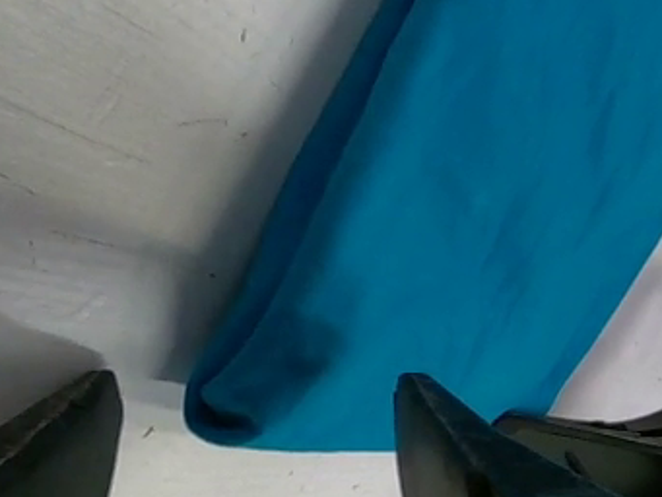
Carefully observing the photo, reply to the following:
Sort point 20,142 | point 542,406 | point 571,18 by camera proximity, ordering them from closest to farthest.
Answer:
point 20,142 → point 571,18 → point 542,406

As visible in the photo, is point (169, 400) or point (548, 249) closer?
point (169, 400)

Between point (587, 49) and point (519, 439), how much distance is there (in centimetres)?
17.3

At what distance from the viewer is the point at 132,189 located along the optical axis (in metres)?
0.129

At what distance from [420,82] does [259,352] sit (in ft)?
0.202

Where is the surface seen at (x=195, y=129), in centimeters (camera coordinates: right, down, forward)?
(-2.4, -2.1, 13.3)

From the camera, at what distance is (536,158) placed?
195mm

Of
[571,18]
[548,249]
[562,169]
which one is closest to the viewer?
[571,18]

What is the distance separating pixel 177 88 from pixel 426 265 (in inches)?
3.19

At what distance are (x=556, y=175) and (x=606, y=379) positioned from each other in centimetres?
25.9

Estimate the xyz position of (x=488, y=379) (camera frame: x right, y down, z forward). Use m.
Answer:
(0.055, 0.046, 0.270)

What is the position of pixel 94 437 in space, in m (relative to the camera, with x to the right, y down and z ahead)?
(-0.040, 0.032, 0.126)

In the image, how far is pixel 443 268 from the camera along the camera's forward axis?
0.191m

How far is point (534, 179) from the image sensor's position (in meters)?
0.201

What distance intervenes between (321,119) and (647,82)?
108 millimetres

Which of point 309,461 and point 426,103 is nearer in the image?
point 426,103

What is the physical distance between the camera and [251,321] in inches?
5.97

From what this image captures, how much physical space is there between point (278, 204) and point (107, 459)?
59mm

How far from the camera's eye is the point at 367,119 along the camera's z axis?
14.6 centimetres

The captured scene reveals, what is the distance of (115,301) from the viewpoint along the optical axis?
139mm

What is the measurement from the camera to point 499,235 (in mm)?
204

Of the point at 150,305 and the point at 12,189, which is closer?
the point at 12,189

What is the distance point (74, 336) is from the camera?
136 mm
